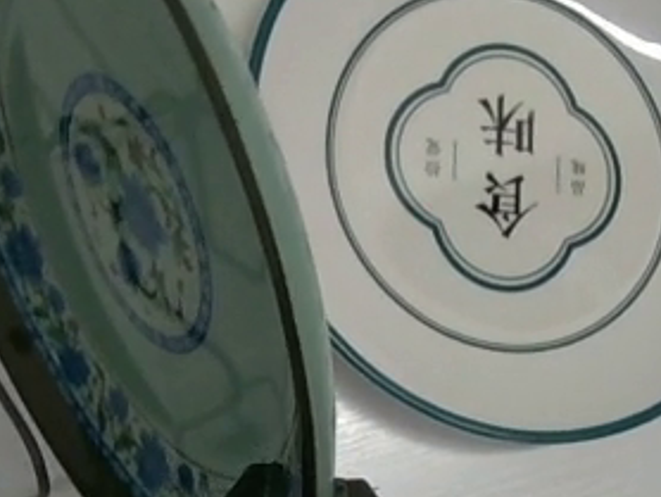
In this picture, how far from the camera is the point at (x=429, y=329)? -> 320 mm
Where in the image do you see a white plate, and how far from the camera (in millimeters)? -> (x=526, y=153), 346 mm
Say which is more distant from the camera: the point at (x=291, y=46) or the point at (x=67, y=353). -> the point at (x=291, y=46)
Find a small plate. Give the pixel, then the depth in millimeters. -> (x=110, y=236), 188 mm
